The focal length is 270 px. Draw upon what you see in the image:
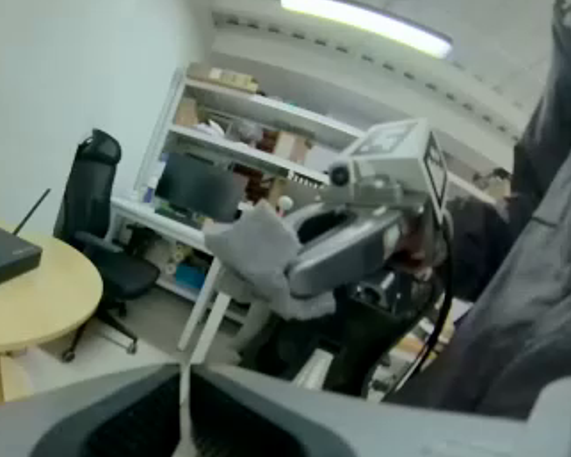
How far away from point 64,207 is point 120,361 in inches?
34.80

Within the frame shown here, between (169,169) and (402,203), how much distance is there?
185.4cm

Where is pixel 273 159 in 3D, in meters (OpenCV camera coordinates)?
(-0.086, -0.568, 2.235)

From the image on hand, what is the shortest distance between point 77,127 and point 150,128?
105.4 centimetres

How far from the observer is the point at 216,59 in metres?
2.555

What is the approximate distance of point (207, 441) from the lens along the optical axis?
8.5cm

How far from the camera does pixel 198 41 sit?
207.4 centimetres

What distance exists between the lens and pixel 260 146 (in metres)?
2.524

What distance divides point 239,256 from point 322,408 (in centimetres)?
8.8

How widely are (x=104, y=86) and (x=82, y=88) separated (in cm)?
25.7

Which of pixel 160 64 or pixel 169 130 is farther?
pixel 169 130

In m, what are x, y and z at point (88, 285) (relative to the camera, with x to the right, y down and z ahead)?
(-0.428, 0.129, 0.476)

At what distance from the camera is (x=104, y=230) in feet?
4.512

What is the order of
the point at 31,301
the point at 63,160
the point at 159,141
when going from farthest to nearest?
1. the point at 159,141
2. the point at 63,160
3. the point at 31,301

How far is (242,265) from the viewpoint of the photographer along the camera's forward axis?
0.477ft

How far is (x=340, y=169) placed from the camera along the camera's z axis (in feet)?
0.820

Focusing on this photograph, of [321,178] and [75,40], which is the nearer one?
[75,40]

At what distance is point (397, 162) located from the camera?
21.4cm

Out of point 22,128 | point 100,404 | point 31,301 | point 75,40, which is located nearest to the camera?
point 100,404

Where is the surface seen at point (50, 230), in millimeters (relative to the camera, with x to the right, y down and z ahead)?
(-993, -4, 860)

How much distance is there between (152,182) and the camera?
5.743 feet

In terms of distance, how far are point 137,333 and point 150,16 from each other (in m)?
2.003

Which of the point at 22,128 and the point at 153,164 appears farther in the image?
the point at 153,164
